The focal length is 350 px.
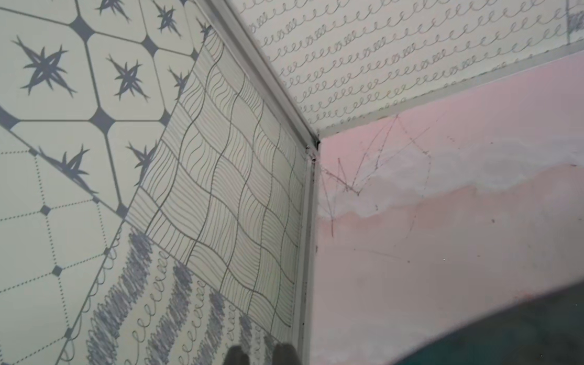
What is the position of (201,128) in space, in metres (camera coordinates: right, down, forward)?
(-0.112, -0.063, 0.418)

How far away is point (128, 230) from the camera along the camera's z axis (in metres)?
0.29

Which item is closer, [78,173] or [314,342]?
[78,173]

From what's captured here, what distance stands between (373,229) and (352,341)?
131 mm

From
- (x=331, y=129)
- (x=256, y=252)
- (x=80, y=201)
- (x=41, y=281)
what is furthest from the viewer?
(x=331, y=129)

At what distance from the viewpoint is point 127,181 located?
0.30 metres

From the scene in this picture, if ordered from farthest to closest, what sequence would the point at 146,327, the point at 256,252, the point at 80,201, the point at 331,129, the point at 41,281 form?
the point at 331,129 > the point at 256,252 > the point at 146,327 > the point at 80,201 > the point at 41,281

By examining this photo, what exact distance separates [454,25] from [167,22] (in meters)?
0.38

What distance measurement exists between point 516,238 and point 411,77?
0.28 meters

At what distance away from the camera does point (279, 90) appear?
0.57 metres

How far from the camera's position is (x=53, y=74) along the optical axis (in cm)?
26.1

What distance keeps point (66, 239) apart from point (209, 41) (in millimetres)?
325

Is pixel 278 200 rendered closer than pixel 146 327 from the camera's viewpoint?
No

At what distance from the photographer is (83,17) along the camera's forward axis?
29.5cm

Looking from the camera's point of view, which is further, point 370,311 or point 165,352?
point 370,311

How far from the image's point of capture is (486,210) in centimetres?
41.5

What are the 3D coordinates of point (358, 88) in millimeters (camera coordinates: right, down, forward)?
(106, -146, 585)

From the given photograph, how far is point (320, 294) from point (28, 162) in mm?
343

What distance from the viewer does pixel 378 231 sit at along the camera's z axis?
0.47m

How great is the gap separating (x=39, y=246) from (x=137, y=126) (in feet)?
0.45

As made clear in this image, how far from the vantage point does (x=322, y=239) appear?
49.9 centimetres

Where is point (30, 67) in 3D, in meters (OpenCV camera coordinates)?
(-0.198, -0.081, 0.245)

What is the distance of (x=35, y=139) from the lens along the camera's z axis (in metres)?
0.24
